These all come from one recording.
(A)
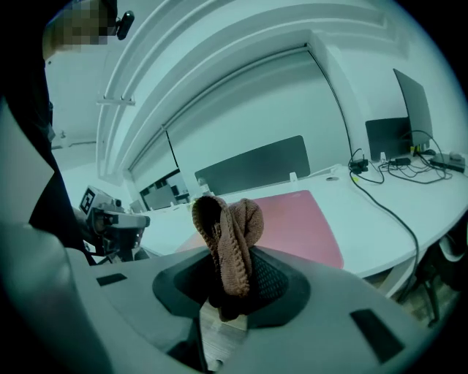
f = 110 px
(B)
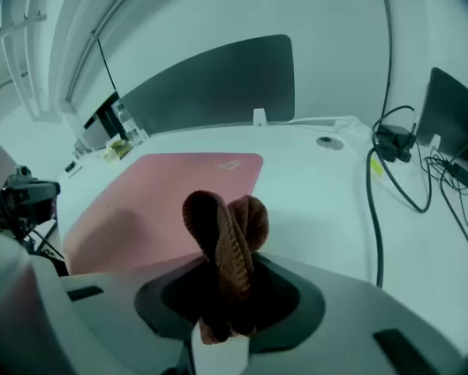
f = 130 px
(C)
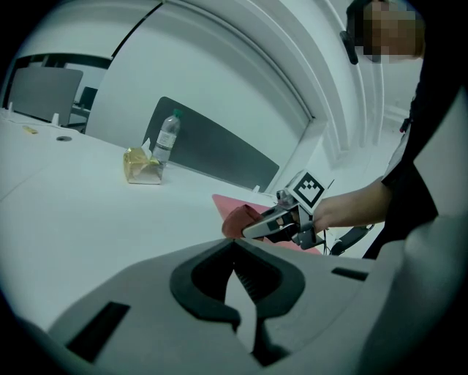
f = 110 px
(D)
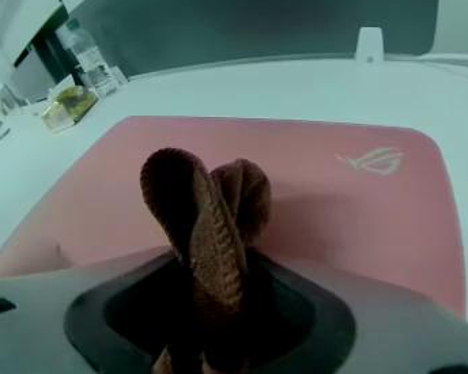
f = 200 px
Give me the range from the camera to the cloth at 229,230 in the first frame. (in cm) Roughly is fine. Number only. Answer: 9
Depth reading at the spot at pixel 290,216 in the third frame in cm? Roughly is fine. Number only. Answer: 20
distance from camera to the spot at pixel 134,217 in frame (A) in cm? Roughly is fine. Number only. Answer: 18
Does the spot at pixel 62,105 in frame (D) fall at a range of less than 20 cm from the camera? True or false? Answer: false
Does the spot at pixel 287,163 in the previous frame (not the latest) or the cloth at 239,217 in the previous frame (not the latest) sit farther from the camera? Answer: spot at pixel 287,163 in the previous frame (not the latest)
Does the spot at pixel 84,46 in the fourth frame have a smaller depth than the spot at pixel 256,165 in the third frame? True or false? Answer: true
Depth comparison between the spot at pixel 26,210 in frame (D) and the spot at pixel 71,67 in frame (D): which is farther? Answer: spot at pixel 71,67 in frame (D)
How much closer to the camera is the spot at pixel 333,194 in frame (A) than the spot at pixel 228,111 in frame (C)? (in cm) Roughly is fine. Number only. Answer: 36
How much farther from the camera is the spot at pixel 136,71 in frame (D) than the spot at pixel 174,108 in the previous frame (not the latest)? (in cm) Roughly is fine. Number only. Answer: 10
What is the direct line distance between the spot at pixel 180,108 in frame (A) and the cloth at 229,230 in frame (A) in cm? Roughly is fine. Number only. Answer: 149
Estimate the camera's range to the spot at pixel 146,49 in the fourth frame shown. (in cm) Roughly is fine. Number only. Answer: 38
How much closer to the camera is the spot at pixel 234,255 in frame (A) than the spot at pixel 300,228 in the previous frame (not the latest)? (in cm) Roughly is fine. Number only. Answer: 11
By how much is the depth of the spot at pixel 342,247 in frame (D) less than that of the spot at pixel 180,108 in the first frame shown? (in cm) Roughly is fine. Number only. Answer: 90
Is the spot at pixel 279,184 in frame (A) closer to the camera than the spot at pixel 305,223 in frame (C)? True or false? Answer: false
